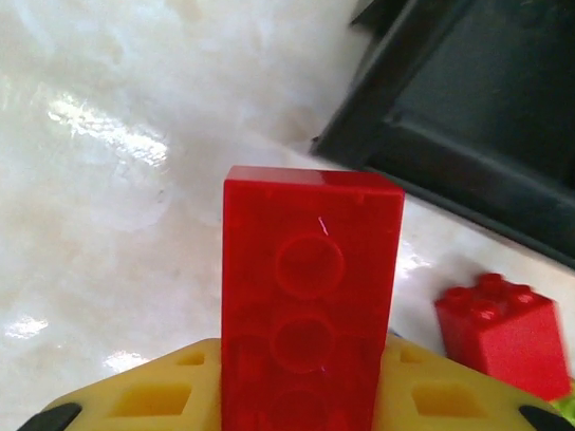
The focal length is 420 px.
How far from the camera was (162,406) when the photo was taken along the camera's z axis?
71mm

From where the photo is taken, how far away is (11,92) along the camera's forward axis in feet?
0.440

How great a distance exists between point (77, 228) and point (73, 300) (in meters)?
0.026

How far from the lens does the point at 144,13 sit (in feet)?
0.453

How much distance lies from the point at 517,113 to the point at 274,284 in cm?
14.1

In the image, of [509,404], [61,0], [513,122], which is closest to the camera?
[509,404]

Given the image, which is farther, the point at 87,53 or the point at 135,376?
the point at 87,53

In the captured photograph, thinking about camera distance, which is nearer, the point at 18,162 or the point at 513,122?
the point at 18,162

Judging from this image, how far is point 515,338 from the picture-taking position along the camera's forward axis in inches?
5.69

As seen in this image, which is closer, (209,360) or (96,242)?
(209,360)

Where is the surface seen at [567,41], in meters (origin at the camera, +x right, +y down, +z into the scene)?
(0.113, -0.070, 0.163)

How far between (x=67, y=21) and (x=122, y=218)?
67mm

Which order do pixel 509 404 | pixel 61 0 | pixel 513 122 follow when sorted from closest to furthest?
pixel 509 404 < pixel 61 0 < pixel 513 122

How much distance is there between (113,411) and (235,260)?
29 mm

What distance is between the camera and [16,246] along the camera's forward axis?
0.462ft

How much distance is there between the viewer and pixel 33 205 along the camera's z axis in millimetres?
140

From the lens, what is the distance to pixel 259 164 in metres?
0.152

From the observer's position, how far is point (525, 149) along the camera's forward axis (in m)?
0.166

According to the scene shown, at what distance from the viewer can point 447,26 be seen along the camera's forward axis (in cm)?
8.9

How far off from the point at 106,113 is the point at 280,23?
0.068m

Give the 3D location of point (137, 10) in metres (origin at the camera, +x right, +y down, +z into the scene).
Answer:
(-0.050, -0.069, 0.137)

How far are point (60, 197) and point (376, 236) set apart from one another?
11.6 cm

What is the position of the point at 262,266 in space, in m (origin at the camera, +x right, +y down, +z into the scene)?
(-0.004, 0.009, 0.073)
